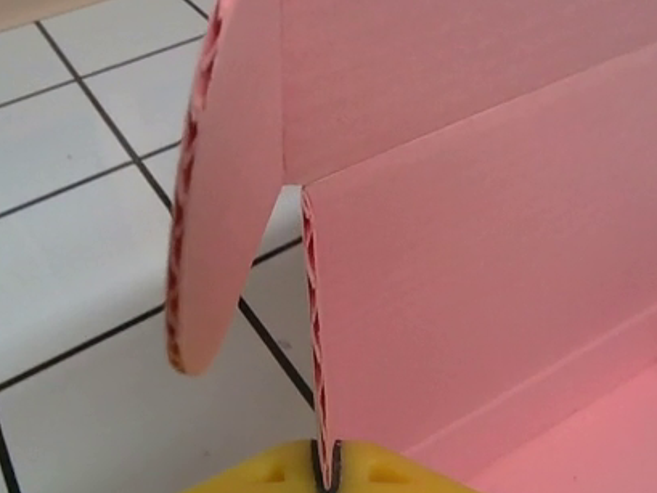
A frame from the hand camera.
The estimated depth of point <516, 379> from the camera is 0.166 meters.
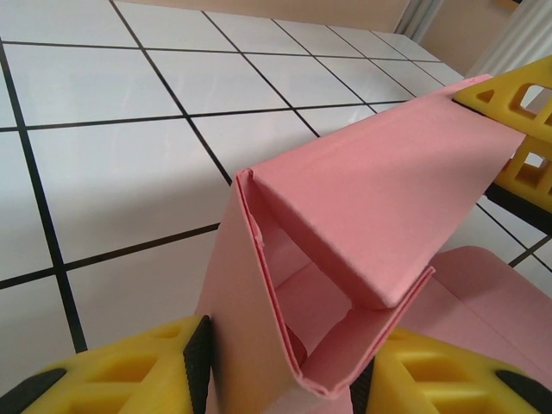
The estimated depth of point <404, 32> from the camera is 0.649 meters.
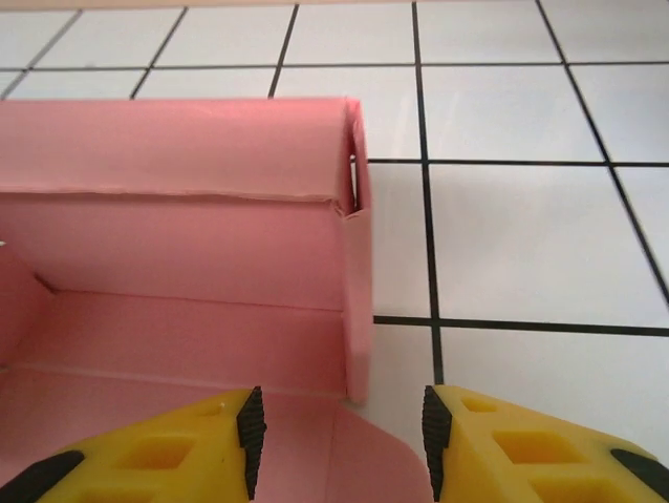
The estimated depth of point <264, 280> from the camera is 0.170 meters.
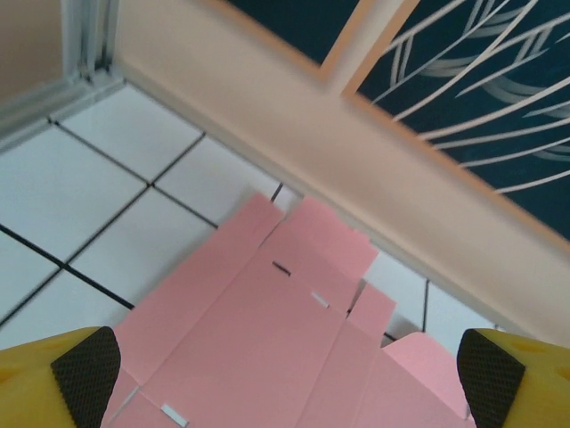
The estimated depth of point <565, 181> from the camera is 0.326 meters.
